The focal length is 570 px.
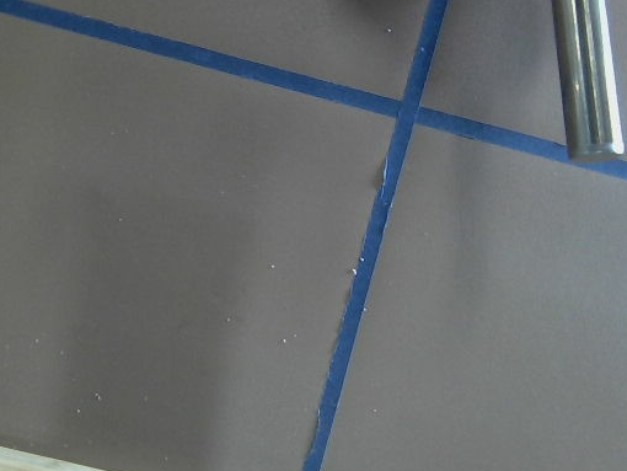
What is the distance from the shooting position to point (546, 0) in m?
0.32

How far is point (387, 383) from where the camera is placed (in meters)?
0.33

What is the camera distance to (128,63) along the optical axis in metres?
0.31

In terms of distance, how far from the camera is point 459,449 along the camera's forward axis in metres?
0.34

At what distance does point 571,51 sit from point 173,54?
20.5 centimetres

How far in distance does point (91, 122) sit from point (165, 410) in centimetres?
17.0

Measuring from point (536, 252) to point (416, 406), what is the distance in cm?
11.3

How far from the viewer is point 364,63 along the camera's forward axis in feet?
1.05

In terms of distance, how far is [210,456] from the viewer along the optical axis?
33.3 cm

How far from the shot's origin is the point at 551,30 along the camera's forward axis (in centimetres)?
32.3

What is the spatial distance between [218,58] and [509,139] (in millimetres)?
172

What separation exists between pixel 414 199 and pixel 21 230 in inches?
8.86

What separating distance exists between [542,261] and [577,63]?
0.15 metres

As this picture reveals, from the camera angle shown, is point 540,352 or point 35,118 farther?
point 540,352

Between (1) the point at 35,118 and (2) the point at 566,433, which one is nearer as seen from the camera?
(1) the point at 35,118

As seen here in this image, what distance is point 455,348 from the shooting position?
1.096 ft

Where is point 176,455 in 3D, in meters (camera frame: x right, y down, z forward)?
(-0.079, 0.127, 0.332)

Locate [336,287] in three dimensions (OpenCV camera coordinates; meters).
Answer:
(0.013, 0.030, 0.328)

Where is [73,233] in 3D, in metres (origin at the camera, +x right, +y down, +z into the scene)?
(-0.137, -0.001, 0.321)

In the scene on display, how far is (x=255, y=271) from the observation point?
32.6 cm
